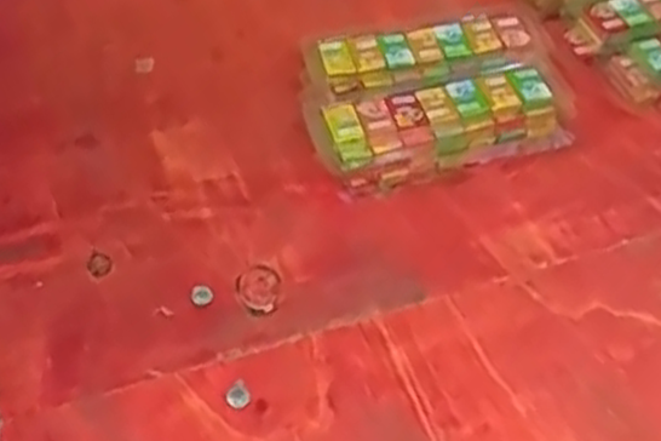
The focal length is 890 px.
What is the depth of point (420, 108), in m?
0.478
